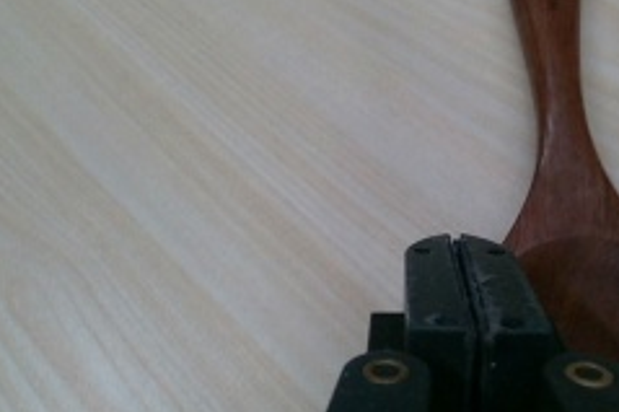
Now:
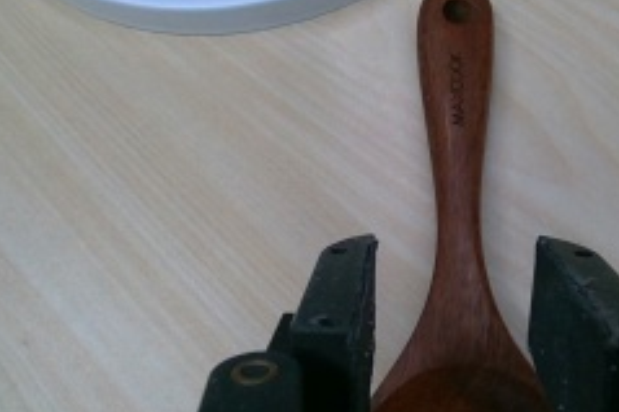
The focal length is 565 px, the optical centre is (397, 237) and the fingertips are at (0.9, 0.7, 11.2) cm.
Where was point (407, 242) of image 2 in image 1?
[501, 135]
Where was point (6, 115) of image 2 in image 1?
[77, 32]
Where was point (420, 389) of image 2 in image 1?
[536, 263]
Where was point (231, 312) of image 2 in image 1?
[317, 209]
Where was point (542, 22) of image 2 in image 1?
out of view
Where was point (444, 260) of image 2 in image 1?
[548, 141]
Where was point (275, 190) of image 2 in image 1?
[357, 90]
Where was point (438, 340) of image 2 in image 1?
[552, 214]
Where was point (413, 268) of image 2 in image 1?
[509, 159]
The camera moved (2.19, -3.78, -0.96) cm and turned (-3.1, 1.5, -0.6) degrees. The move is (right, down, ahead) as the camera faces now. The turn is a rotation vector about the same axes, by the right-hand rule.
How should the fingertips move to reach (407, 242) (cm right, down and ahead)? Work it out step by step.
Same point in image 1: (501, 135)
Lens distortion: small
With the camera's turn undone = (501, 135) rotated by (3.1, -1.5, 0.6) degrees = (488, 105)
Shift in y = 105 - 242 = -137 px
Pixels from centre = 105 - 237 = -132 px
Depth = (focal length * move down - pixels from centre * move ahead) / shift = (565 * (-3.78) - (-132) * (-0.96)) / (-137) = (-2135.7 - 126.72) / (-137) = -2262.42 / (-137) = 16.5 cm
Right of the camera = (x - centre x) * depth / focal length = (407 - 397) * 16.5 / 565 = 0.3 cm
Down from the camera = (y - centre y) * depth / focal length = (242 - 237) * 16.5 / 565 = 0.1 cm
Offset = (right, down, depth) - fingertips = (0.3, 0.1, 16.5) - (0.9, 0.7, 11.2) = (-0.6, -0.6, 5.3) cm
Would closing now pinch that exact spot? no
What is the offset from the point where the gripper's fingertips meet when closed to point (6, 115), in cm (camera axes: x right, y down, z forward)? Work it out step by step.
Same point in image 1: (77, 32)
Lens distortion: small
With the camera's turn undone = (77, 32) rotated by (3.1, -1.5, 0.6) degrees = (52, -10)
Shift in y = -10 - 115 = -125 px
Pixels from centre = -10 - 237 = -247 px
Depth = (focal length * move down - pixels from centre * move ahead) / shift = (565 * (-3.78) - (-247) * (-0.96)) / (-125) = (-2135.7 - 237.12) / (-125) = -2372.82 / (-125) = 19.0 cm
Right of the camera ≈ -13.3 cm
Down from the camera ≈ -4.2 cm
Offset = (right, down, depth) - fingertips = (-13.3, -4.2, 19.0) - (0.9, 0.7, 11.2) = (-14.2, -4.9, 7.8) cm
Would closing now pinch that exact spot? no
